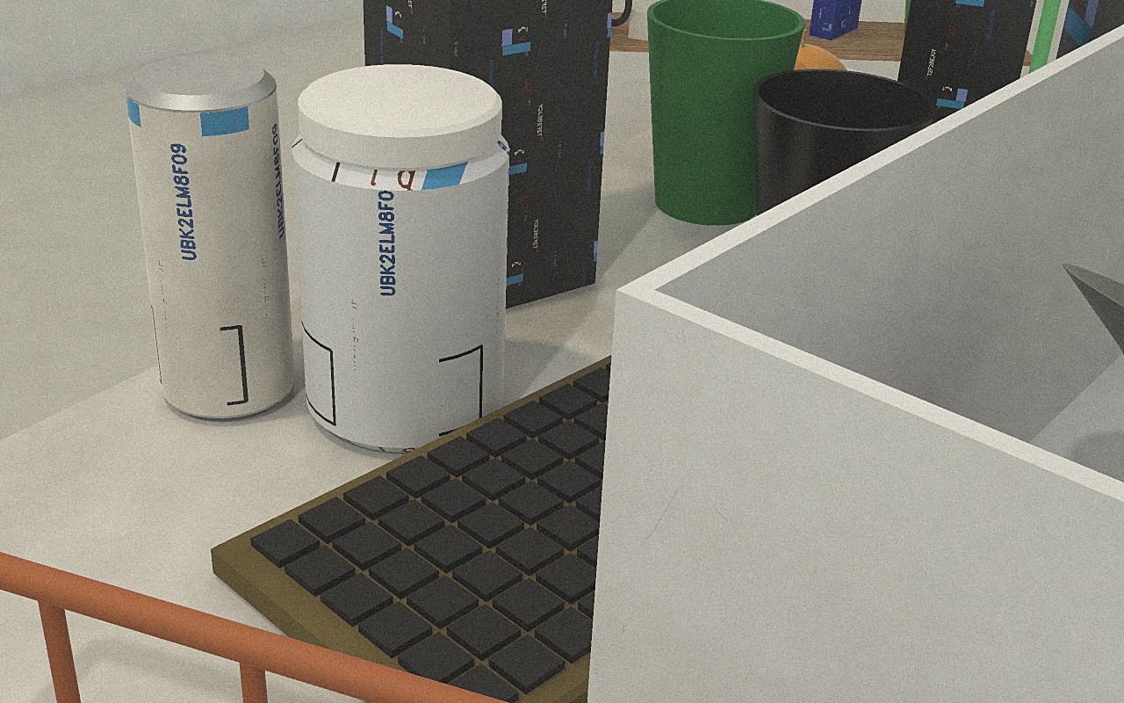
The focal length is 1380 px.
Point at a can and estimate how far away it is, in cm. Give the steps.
Pixel: (213, 233)
Opposite edges: (197, 54), (234, 420)
Apparent size = sqrt((234 - 197)^2 + (420 - 54)^2) = 368 px
Actual size ≈ 14.0 cm
Depth = focal length * actual size / apparent size = 1380 * 14.0 / 368 = 52.5 cm
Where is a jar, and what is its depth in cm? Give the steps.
Pixel: (401, 252)
Opposite edges: (400, 64), (400, 452)
Apparent size = 452 - 64 = 388 px
Actual size ≈ 14.5 cm
Depth = focal length * actual size / apparent size = 1380 * 14.5 / 388 = 51.6 cm
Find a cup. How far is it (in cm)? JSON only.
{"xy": [711, 100], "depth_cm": 68.2}
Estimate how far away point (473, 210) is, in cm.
48.5
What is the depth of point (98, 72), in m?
2.695
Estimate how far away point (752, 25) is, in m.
0.730
